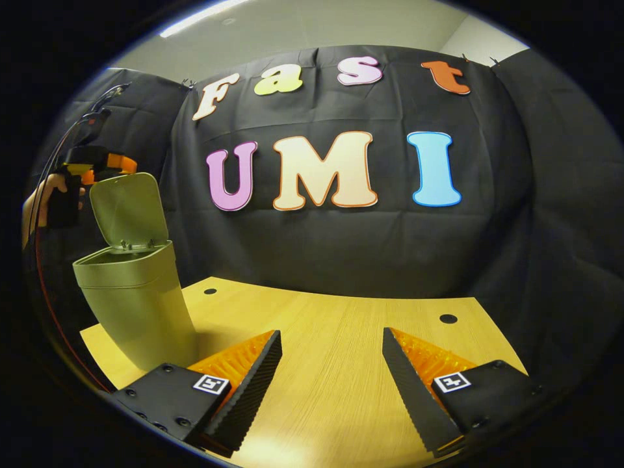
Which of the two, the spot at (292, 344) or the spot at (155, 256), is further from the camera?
the spot at (292, 344)
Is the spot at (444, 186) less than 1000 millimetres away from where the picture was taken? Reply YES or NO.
YES
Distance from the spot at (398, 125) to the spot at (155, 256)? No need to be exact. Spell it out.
eight hundred eight millimetres
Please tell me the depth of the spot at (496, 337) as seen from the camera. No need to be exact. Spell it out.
three hundred twenty-six millimetres
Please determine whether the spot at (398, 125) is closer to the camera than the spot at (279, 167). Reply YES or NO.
YES
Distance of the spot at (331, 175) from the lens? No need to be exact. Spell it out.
seven hundred two millimetres
